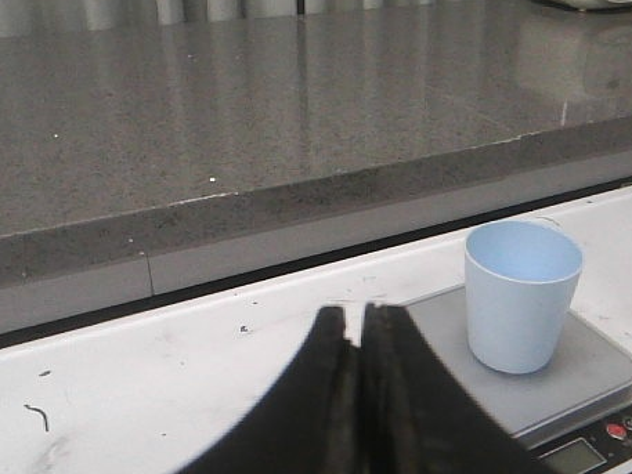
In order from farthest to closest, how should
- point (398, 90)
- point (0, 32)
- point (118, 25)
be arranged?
point (118, 25) > point (0, 32) > point (398, 90)

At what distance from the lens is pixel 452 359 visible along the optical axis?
0.468 m

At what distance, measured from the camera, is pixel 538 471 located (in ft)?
0.226

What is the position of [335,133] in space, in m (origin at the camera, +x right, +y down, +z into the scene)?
(0.019, -0.105, 0.681)

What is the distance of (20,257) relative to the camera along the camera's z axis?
52.5cm

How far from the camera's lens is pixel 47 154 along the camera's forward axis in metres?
0.644

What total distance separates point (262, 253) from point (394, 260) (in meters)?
0.129

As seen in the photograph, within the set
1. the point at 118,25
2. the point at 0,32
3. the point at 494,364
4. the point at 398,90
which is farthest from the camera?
the point at 118,25

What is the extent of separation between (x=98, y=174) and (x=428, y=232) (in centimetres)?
32.1

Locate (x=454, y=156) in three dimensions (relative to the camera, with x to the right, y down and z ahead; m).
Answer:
(0.133, -0.077, 0.642)

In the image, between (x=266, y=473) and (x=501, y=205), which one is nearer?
(x=266, y=473)

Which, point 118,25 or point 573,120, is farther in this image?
point 118,25

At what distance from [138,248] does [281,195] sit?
0.123m

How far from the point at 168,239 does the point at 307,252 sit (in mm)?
135

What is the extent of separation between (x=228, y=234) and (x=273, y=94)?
26.3cm

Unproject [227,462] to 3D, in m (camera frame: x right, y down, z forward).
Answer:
(-0.009, 0.023, 0.071)

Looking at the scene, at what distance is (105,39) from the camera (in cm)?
101.7

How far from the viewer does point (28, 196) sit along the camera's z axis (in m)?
0.568

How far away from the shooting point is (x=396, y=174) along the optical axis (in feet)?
2.051

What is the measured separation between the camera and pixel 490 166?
667mm

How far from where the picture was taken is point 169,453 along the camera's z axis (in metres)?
0.456

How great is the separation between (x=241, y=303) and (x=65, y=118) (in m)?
0.294

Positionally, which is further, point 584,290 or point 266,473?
point 584,290
